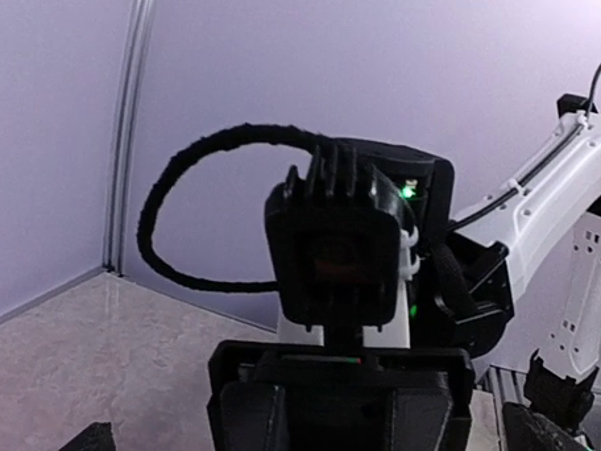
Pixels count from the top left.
As far as I can tell, the spot at (591, 253) is 40 cm from the camera.
Going straight from the spot at (236, 385) to the spot at (464, 137) covers 61 cm.
The estimated distance from the spot at (591, 253) to the spot at (371, 69) is 43 cm.
The offset in depth of the spot at (502, 27) relative to the spot at (236, 385) is 46 cm.
The spot at (401, 450) has a depth from the camera of 13 cm.
In camera coordinates, the spot at (62, 50) has a depth of 61 cm.
From the viewpoint of this photo, the spot at (464, 137) is 67 cm away.
Straight-line distance, the spot at (62, 50) to the spot at (401, 450): 71 cm.
